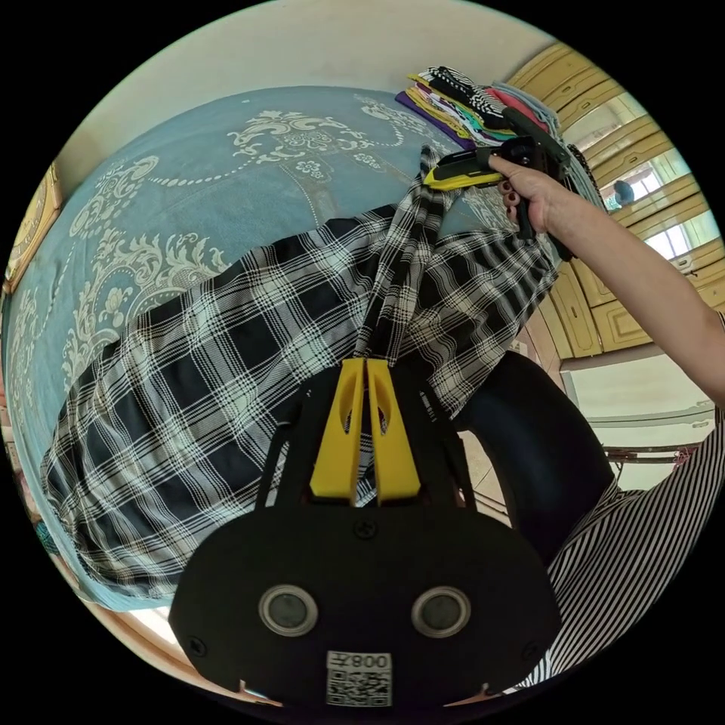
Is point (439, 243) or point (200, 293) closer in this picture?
point (200, 293)

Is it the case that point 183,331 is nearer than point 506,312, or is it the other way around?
point 183,331

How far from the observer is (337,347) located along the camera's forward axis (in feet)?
0.76

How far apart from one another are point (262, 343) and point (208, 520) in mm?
212

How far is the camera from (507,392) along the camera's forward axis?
0.30 m

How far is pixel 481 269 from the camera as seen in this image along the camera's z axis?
32.1 cm

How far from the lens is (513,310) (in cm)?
32.5

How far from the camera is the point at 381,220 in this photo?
0.904 ft

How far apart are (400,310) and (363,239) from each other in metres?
0.12

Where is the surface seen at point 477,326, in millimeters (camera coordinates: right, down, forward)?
(165, -64, 289)

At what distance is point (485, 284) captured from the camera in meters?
0.32

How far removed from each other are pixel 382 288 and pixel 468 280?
0.16 meters

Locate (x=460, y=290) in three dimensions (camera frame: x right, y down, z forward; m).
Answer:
(0.144, -0.123, 0.298)

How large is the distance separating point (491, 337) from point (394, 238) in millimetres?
209

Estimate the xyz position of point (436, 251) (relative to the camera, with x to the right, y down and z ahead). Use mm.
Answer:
(110, -188, 299)

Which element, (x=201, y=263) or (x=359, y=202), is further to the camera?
(x=359, y=202)

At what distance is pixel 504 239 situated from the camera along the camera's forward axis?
1.234 ft

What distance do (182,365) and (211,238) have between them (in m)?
0.18

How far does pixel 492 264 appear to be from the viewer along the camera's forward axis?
13.31 inches

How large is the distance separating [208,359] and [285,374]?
0.291 ft

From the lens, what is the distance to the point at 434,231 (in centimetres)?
30.5
